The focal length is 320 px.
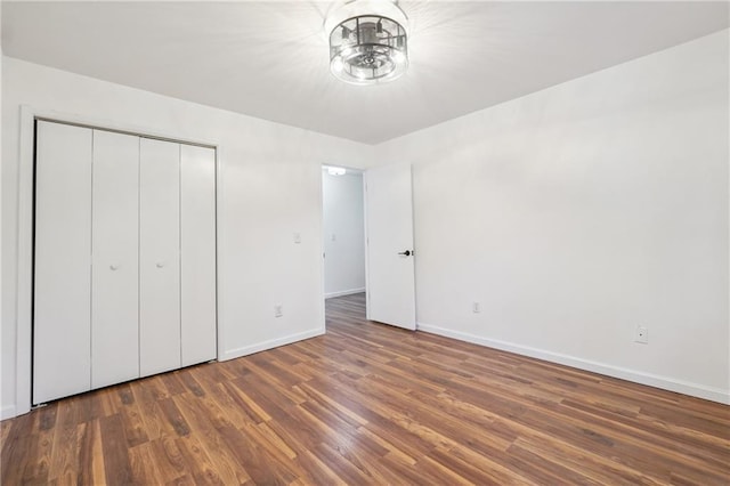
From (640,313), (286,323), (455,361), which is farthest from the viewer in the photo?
(286,323)

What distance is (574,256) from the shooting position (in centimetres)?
268

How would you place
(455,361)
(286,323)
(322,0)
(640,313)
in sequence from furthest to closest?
(286,323) → (455,361) → (640,313) → (322,0)

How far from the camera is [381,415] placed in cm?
204

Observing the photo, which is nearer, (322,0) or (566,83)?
(322,0)

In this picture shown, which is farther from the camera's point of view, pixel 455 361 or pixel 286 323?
pixel 286 323

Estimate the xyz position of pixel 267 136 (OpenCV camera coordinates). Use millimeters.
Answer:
(-1040, -1137, 3385)

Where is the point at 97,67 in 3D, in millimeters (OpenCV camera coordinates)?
(-1927, -1261, 2287)

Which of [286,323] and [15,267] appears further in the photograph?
[286,323]

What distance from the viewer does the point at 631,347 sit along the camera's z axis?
242cm

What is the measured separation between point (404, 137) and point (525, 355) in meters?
2.83

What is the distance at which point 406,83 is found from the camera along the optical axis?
2.64m

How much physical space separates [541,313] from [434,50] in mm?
2362

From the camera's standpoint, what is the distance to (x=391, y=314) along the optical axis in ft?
13.4

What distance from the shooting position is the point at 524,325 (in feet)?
9.82

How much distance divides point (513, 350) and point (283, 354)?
2.26 meters

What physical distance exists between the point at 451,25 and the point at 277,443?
2.64 meters

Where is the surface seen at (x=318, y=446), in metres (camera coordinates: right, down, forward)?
(-0.26, 1.13, 1.76)

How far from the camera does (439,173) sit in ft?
12.0

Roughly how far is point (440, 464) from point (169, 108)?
3318mm

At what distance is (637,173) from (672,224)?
43cm

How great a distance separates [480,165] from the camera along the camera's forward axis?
10.8 ft

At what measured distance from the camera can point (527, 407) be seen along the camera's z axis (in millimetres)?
2092
